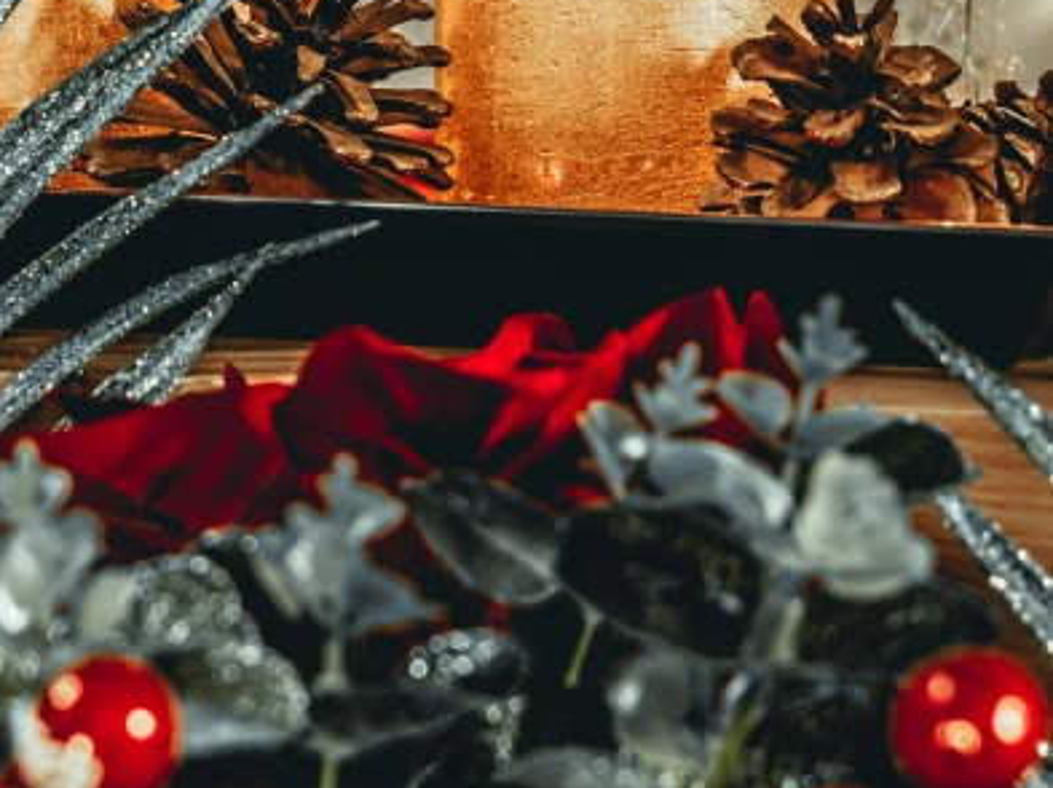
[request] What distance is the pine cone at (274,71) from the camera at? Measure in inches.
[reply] approximately 22.2 in
